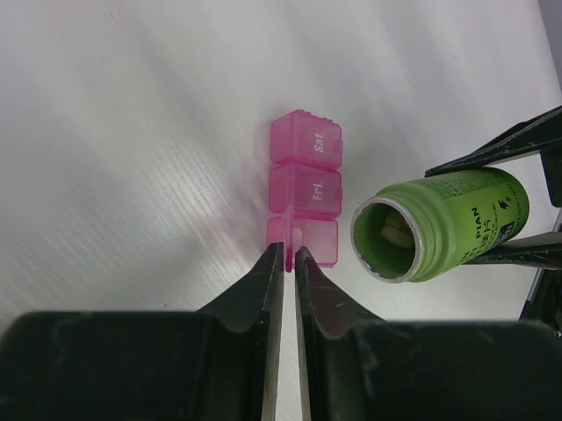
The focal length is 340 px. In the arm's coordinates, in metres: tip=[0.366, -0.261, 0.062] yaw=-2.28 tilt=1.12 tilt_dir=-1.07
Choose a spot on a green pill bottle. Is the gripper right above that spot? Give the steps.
Green pill bottle: at (422, 227)
Spot straight below the gripper: (240, 255)
Offset right in the picture ≈ 0.045 m
Offset up in the picture ≈ 0.011 m
Picture right, in the arm's axes = (cos(yaw), sin(yaw)) = (cos(-2.28), sin(-2.28)) = (-0.651, -0.759)
Picture up, in the arm's axes = (-sin(yaw), cos(yaw)) = (0.759, -0.651)
Move = offset right × picture right + offset up × picture up = 0.045 × (-0.651, -0.759) + 0.011 × (0.759, -0.651) = (-0.021, -0.041) m
Target = tip + move = (0.366, -0.261) + (-0.021, -0.041) = (0.345, -0.302) m
Distance to move = √((-0.021)² + (-0.041)²) = 0.046 m
Lined up (within 0.02 m)? 0.046 ≥ 0.02, so no
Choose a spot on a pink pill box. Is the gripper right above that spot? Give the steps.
Pink pill box: at (307, 145)
Spot straight below the gripper: (240, 255)
Offset right in the picture ≈ 0.027 m
Offset up in the picture ≈ 0.059 m
Picture right, in the arm's axes = (cos(yaw), sin(yaw)) = (cos(-2.28), sin(-2.28)) = (-0.651, -0.759)
Picture up, in the arm's axes = (-sin(yaw), cos(yaw)) = (0.759, -0.651)
Move = offset right × picture right + offset up × picture up = 0.027 × (-0.651, -0.759) + 0.059 × (0.759, -0.651) = (0.027, -0.059) m
Target = tip + move = (0.366, -0.261) + (0.027, -0.059) = (0.393, -0.320) m
Distance to move = √(0.027² + (-0.059)²) = 0.065 m
Lined up (within 0.02 m)? 0.065 ≥ 0.02, so no
